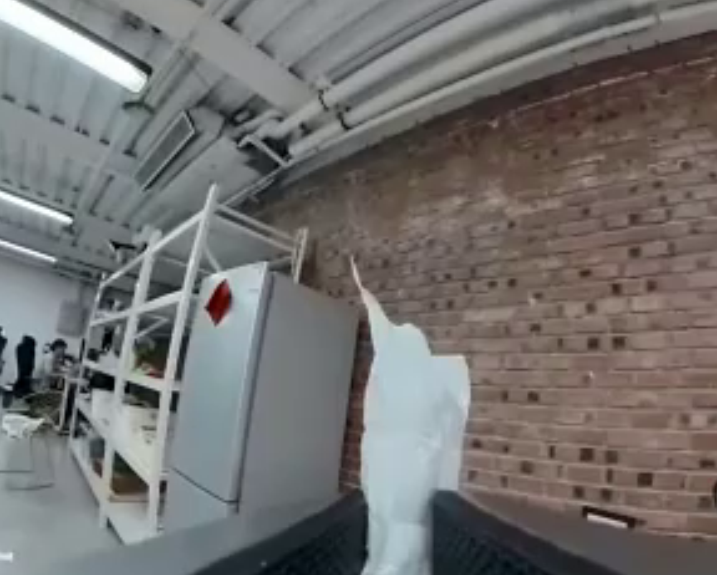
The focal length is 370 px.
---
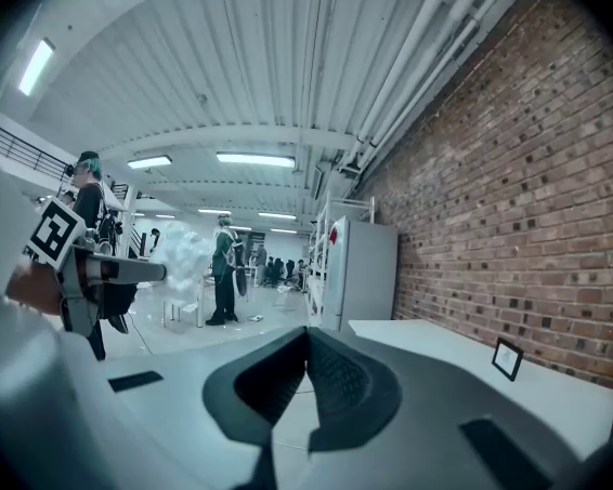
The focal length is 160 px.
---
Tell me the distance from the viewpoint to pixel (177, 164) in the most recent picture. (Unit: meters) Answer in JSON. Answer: {"result_m": 3.01}
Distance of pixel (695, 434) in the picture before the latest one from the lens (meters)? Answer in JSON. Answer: {"result_m": 0.77}
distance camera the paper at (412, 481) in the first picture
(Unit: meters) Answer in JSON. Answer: {"result_m": 0.10}
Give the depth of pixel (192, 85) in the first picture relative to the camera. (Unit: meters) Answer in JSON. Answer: {"result_m": 2.45}
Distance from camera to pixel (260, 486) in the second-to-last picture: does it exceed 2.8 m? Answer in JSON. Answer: {"result": false}
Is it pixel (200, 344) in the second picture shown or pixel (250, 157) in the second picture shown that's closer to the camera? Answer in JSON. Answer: {"result": "pixel (200, 344) in the second picture shown"}
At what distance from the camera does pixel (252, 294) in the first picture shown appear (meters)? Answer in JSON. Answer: {"result_m": 1.36}
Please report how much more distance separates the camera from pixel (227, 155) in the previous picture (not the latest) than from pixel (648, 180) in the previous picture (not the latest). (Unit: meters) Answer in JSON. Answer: {"result_m": 1.53}
